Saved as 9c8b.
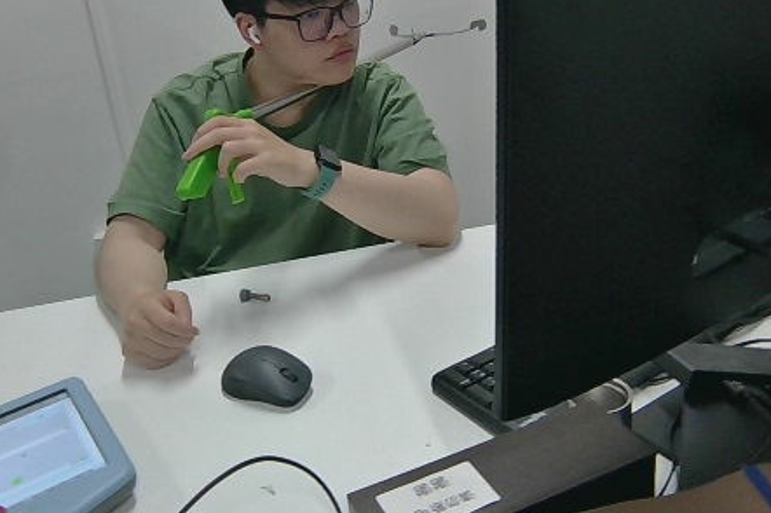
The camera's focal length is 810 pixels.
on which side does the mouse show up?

Left.

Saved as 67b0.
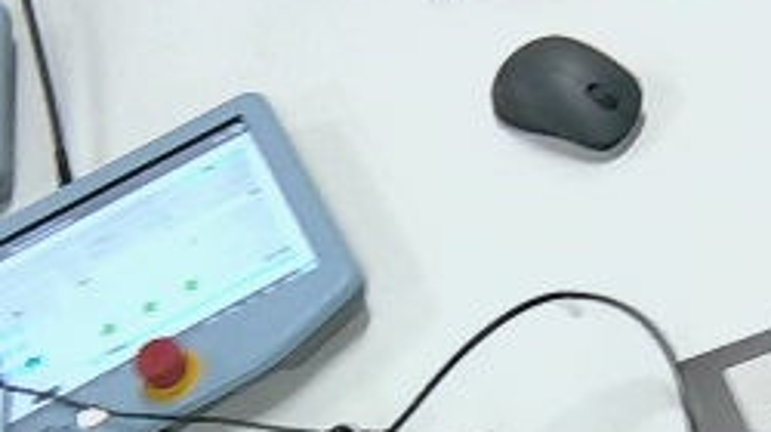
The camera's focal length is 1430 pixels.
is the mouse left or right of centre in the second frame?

Right.

